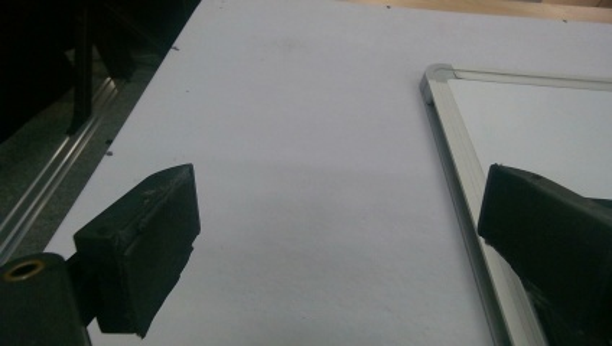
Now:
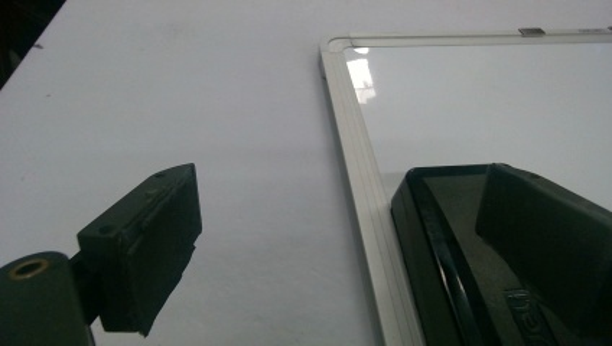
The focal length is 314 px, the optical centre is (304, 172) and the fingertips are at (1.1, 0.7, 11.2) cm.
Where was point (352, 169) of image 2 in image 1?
[468, 191]
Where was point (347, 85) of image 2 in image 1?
[455, 113]
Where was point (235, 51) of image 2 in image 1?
[345, 70]
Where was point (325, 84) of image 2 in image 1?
[432, 110]
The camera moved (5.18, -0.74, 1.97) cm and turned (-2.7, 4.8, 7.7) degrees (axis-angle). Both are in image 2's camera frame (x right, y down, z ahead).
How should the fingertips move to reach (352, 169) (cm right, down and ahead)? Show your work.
Same point in image 1: (468, 191)
Lens distortion: small
Corrected for the turn = (468, 191) rotated by (2.7, -4.8, -7.7) degrees = (436, 156)
Shift in x = 436 - 352 = 84 px
Pixels from centre = 436 - 304 = 132 px
Depth = (focal length * move right - pixels from centre * move ahead) / shift = (314 * 5.18 - 132 * 1.97) / 84 = (1626.52 - 260.04) / 84 = 1366.48 / 84 = 16.3 cm
Right of the camera = (x - centre x) * depth / focal length = (352 - 304) * 16.3 / 314 = 2.5 cm
Down from the camera = (y - centre y) * depth / focal length = (169 - 172) * 16.3 / 314 = -0.2 cm
Offset = (right, down, depth) - fingertips = (2.5, -0.2, 16.3) - (1.1, 0.7, 11.2) = (1.4, -0.9, 5.1) cm
Would closing now pinch that exact spot? no
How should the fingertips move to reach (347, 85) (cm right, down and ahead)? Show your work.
Same point in image 1: (455, 113)
Lens distortion: small
Corrected for the turn = (455, 113) rotated by (2.7, -4.8, -7.7) degrees = (415, 82)
Shift in x = 415 - 347 = 68 px
Pixels from centre = 415 - 304 = 111 px
Depth = (focal length * move right - pixels from centre * move ahead) / shift = (314 * 5.18 - 111 * 1.97) / 68 = (1626.52 - 218.67) / 68 = 1407.85 / 68 = 20.7 cm
Right of the camera = (x - centre x) * depth / focal length = (347 - 304) * 20.7 / 314 = 2.8 cm
Down from the camera = (y - centre y) * depth / focal length = (85 - 172) * 20.7 / 314 = -5.7 cm
Offset = (right, down, depth) - fingertips = (2.8, -5.7, 20.7) - (1.1, 0.7, 11.2) = (1.7, -6.4, 9.5) cm
Would closing now pinch that exact spot? no
